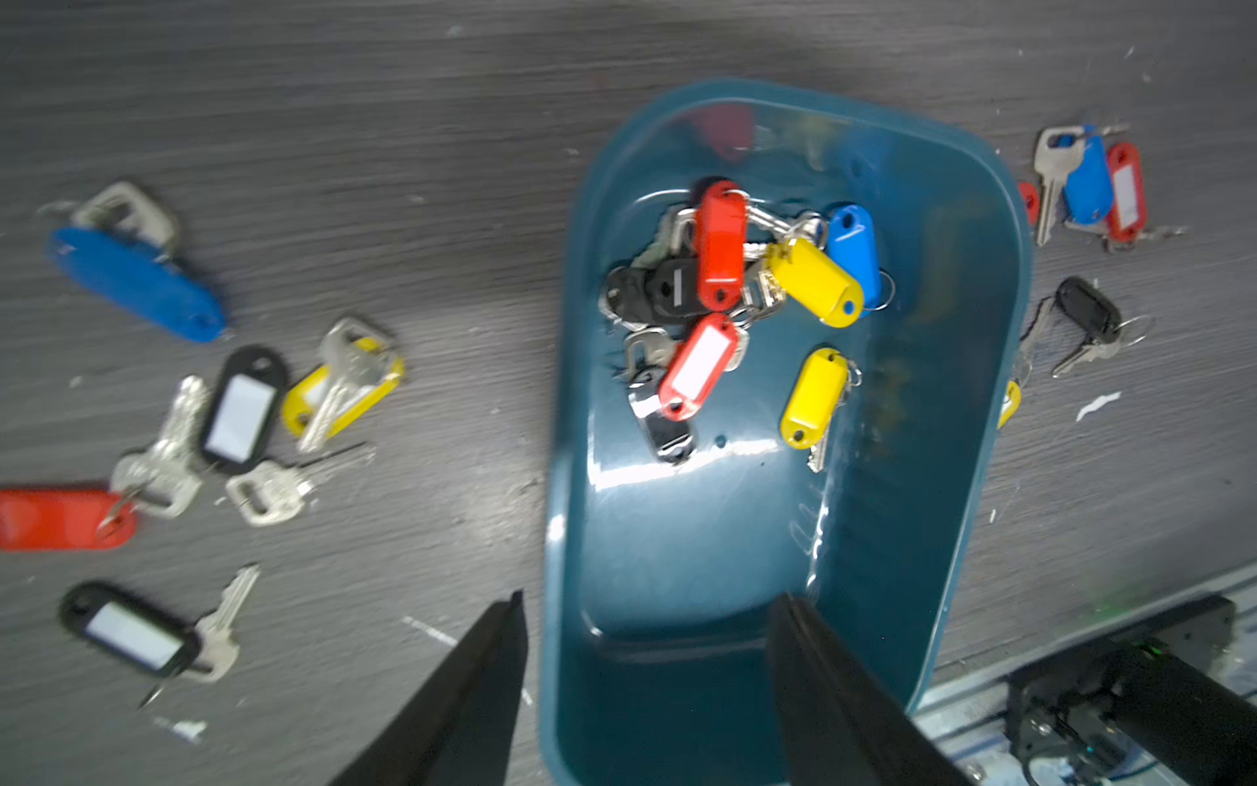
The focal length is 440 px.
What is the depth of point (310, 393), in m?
0.17
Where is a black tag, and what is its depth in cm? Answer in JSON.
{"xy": [251, 388], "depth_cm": 16.3}
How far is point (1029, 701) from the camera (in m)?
0.29
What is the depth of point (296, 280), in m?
0.16
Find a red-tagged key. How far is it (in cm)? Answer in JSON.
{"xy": [696, 369], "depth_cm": 19.1}
